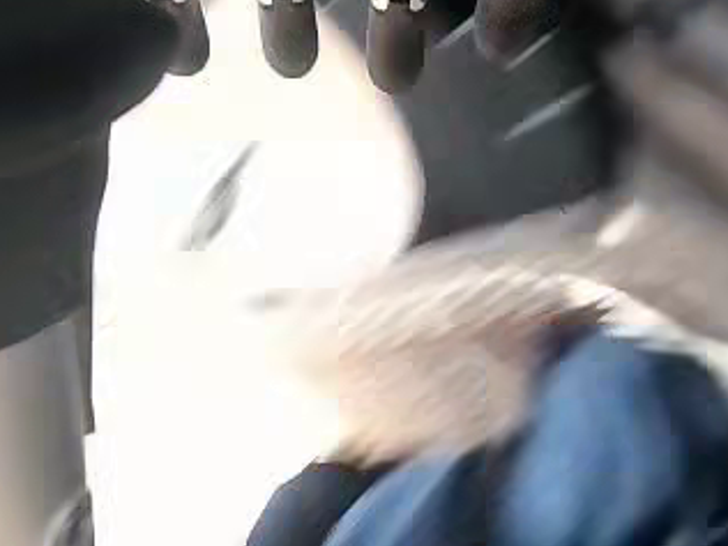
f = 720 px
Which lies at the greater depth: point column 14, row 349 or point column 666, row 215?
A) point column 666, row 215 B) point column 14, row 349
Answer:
A
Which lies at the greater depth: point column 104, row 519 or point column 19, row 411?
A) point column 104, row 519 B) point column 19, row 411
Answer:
A
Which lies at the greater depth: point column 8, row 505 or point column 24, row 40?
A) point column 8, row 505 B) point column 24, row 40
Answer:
A
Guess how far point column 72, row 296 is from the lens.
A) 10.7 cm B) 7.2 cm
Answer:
B
